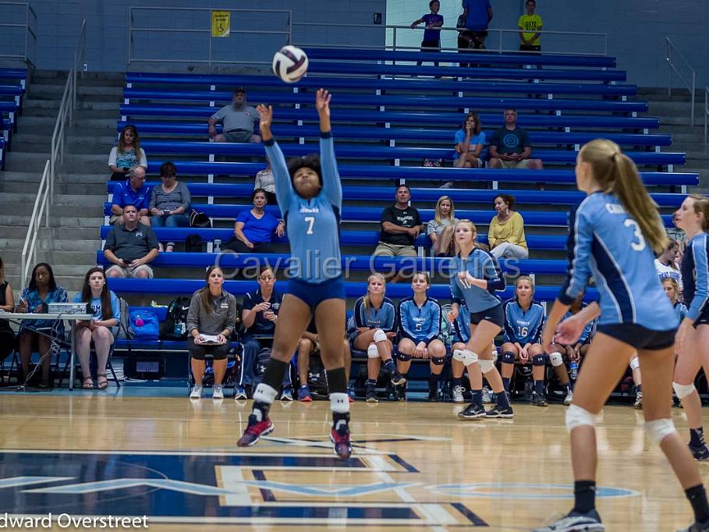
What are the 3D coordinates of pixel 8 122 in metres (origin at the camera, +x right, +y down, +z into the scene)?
(-5.67, -2.34, 15.13)

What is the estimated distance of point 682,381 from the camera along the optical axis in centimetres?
623

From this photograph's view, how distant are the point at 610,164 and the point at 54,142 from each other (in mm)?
11183

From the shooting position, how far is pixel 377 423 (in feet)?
26.4

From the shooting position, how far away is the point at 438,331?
1070 centimetres

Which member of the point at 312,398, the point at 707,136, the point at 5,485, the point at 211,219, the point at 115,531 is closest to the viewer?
the point at 115,531

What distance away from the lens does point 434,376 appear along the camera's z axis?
415 inches

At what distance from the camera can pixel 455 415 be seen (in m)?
9.11

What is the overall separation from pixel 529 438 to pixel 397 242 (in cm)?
528

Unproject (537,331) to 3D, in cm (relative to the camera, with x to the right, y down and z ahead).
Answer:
(213, 76, 1063)

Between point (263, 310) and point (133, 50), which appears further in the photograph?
point (133, 50)

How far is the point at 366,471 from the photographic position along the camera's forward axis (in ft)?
18.1

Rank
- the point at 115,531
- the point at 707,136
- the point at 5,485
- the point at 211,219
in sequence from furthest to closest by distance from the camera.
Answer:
1. the point at 707,136
2. the point at 211,219
3. the point at 5,485
4. the point at 115,531

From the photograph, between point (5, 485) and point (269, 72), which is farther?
point (269, 72)

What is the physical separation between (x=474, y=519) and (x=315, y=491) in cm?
97

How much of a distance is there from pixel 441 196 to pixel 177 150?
4.46 meters

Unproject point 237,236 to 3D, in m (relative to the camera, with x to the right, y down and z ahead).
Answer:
(-1.56, -0.39, 12.24)

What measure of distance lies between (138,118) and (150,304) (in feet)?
15.8

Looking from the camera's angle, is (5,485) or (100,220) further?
(100,220)

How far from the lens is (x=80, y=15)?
17250 mm

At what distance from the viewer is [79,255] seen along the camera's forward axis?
1286 centimetres

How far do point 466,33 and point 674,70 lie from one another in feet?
13.2

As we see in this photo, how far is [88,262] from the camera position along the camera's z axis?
1286 cm
